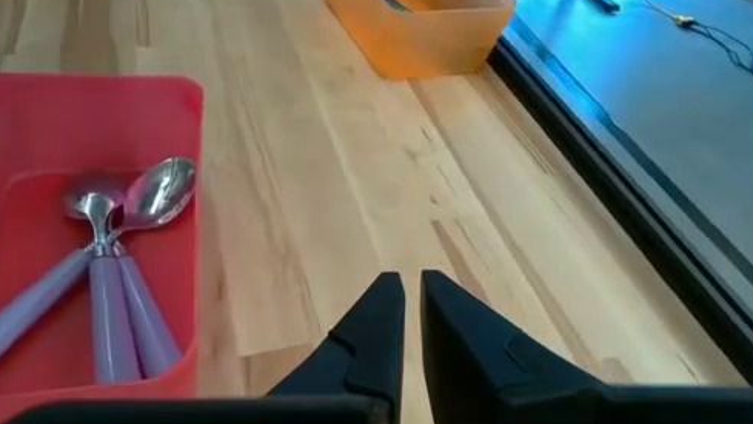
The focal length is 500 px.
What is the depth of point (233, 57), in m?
0.430
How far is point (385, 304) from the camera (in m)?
0.085
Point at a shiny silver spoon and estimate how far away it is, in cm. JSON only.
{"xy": [94, 198], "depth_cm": 28.9}
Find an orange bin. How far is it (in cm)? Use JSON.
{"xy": [433, 28], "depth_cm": 41.5}
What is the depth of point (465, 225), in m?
0.337
